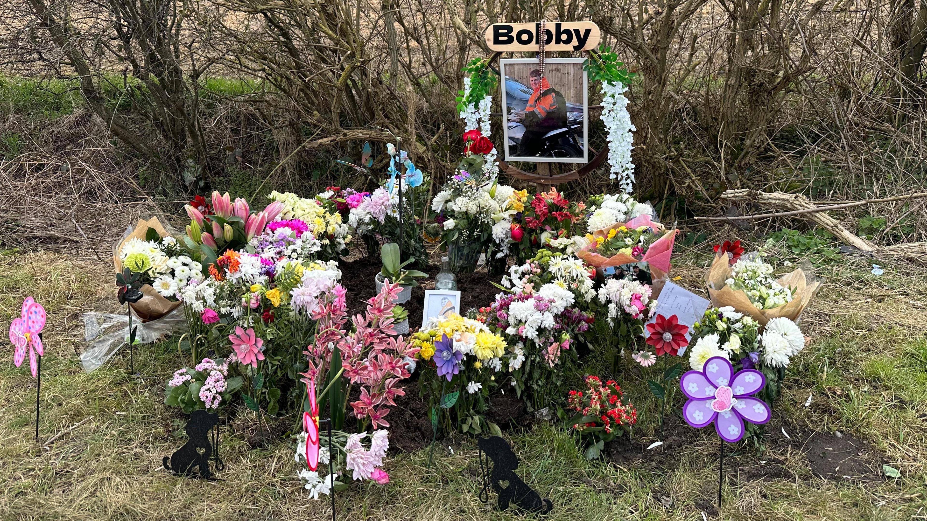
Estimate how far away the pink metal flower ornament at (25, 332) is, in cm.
268.2
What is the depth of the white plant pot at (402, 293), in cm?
338.1
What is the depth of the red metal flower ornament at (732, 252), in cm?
306.2
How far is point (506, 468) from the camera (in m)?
2.322
